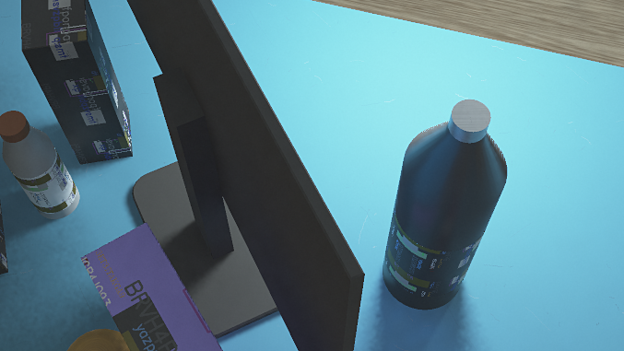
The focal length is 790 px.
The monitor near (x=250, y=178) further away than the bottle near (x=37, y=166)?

No

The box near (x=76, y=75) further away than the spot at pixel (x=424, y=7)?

No

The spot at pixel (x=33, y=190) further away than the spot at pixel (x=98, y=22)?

No

